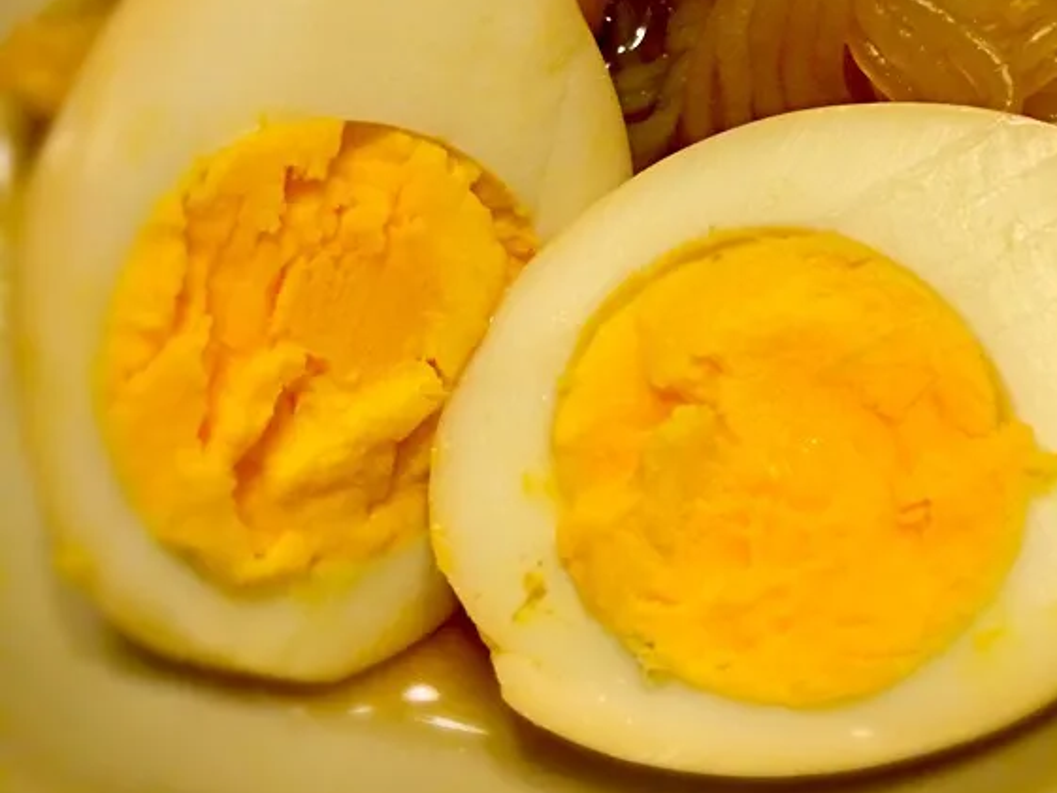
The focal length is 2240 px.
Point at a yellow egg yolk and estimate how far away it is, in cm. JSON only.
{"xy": [786, 469], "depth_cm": 14.0}
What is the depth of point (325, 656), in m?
0.148
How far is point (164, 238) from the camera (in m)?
0.140
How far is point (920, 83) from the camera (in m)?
0.152
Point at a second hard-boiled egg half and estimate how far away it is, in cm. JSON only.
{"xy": [848, 439], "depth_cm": 14.0}
